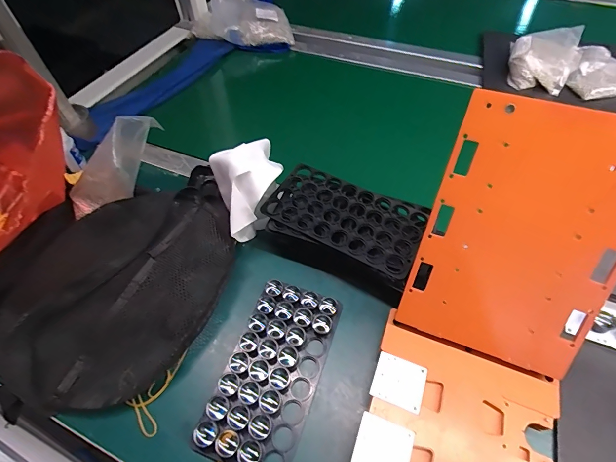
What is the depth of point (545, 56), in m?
0.644
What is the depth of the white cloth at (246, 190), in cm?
43.5
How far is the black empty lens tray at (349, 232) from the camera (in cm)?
42.1
